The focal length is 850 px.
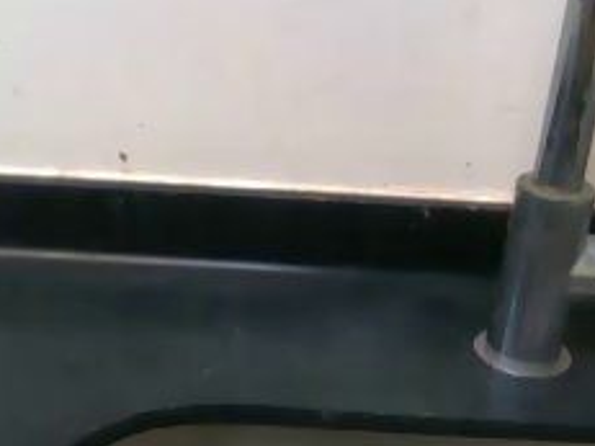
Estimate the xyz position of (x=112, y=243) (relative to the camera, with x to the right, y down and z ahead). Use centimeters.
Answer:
(-11.0, 1.2, 49.9)

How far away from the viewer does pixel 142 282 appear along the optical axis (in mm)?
477

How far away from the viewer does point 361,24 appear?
465mm

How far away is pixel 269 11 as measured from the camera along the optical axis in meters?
0.462

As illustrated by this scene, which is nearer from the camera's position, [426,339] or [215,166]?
[426,339]

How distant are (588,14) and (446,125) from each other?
12.6cm

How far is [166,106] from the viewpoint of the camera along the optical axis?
48.2 centimetres

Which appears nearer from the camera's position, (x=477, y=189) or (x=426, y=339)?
(x=426, y=339)

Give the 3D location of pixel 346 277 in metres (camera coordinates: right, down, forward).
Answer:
(0.028, 0.032, 0.494)

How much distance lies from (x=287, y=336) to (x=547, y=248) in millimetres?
135

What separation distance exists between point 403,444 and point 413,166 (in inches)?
7.14

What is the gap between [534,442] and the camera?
1.223ft

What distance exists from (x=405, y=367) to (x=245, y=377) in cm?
7.9

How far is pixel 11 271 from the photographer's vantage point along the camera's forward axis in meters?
0.482

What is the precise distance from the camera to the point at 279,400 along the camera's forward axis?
0.380 meters

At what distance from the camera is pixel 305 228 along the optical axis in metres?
0.494

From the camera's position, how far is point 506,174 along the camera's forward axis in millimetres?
497

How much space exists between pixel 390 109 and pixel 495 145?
6.5 cm

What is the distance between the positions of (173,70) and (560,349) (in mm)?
254

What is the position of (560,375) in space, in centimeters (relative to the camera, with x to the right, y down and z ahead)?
(12.9, 7.5, 41.4)
